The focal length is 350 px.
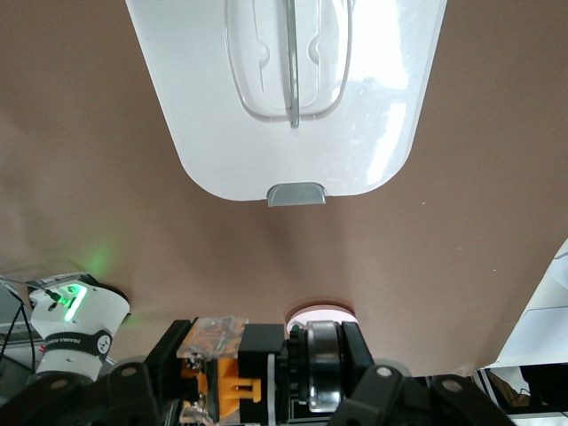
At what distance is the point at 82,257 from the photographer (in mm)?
701

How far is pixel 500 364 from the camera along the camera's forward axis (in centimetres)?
114.3

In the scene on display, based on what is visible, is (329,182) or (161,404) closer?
(161,404)

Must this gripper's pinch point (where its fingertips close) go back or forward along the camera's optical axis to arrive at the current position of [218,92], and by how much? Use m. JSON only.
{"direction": "forward", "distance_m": 0.133}

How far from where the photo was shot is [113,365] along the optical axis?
43.00 inches

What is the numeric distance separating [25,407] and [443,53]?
0.50 m

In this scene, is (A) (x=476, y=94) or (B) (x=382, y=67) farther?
(A) (x=476, y=94)

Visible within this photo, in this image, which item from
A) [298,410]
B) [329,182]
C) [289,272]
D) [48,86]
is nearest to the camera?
[298,410]

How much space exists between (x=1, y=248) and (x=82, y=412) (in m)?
0.77

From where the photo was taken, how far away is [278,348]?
5.11 inches

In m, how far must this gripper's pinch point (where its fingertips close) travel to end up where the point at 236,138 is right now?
0.22

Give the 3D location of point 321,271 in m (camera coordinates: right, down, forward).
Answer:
(0.075, 0.117, 0.743)

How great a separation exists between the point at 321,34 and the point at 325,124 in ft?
0.26

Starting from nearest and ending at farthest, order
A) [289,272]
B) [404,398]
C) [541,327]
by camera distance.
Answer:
[404,398]
[289,272]
[541,327]

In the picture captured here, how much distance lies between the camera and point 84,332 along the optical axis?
2.345 feet

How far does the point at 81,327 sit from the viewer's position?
28.24 inches

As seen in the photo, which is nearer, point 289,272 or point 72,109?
point 72,109

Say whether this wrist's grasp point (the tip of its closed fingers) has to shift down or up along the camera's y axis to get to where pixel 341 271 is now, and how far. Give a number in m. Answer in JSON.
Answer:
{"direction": "down", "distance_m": 0.055}

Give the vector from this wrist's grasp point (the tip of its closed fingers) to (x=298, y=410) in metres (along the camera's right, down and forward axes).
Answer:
(0.021, 0.118, 0.153)

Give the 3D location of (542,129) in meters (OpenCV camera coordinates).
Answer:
(0.378, -0.129, 0.503)

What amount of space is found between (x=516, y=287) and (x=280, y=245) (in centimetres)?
57.9

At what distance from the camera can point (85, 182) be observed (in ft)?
1.83

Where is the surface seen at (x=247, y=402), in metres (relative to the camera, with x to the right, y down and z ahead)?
(-0.015, 0.069, 0.127)

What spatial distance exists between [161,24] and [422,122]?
373 mm

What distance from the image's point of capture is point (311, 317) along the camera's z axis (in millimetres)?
846

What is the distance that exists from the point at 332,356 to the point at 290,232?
0.52 m

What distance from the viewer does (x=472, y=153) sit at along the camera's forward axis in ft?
1.74
